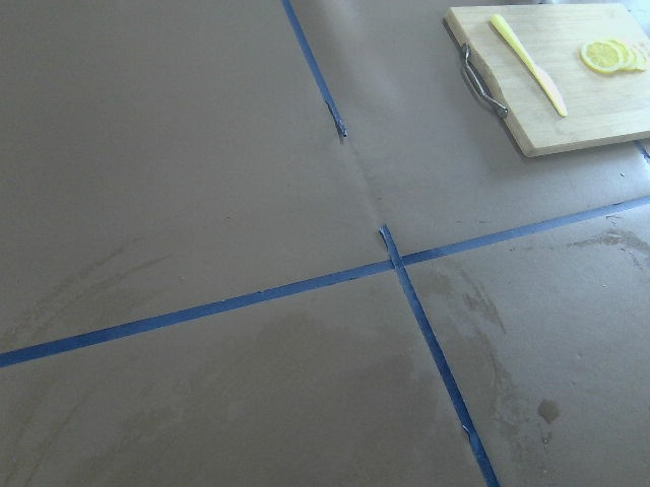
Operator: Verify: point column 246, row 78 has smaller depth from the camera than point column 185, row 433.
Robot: no
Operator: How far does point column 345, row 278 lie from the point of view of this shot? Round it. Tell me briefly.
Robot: Looks like 0.43 meters.
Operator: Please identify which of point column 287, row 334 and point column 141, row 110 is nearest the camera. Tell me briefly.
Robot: Point column 287, row 334 is closer to the camera.
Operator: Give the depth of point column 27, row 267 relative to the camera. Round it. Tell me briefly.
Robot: About 0.37 meters from the camera.
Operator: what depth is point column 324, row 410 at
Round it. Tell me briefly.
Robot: About 0.37 meters from the camera.
